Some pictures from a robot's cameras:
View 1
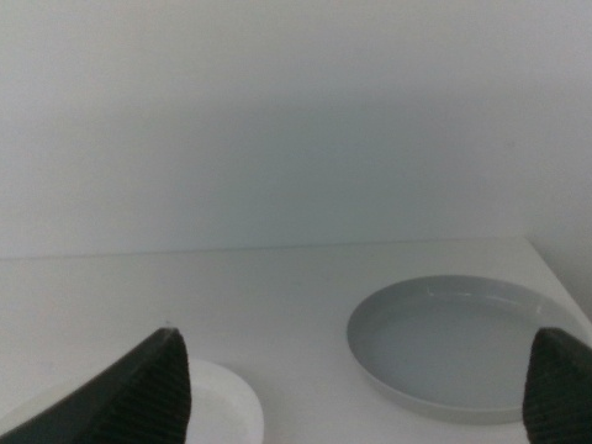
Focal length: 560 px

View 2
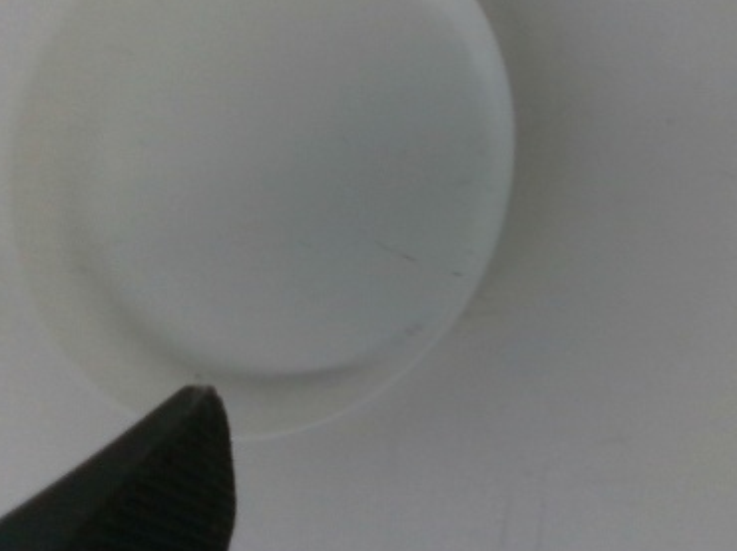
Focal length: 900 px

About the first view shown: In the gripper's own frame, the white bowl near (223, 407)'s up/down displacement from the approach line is 0.188 m down.
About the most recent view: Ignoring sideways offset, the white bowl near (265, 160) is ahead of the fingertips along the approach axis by 0.205 m.
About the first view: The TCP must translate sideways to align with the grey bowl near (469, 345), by 0.111 m right.
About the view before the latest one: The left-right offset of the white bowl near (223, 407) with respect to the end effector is 0.080 m left.
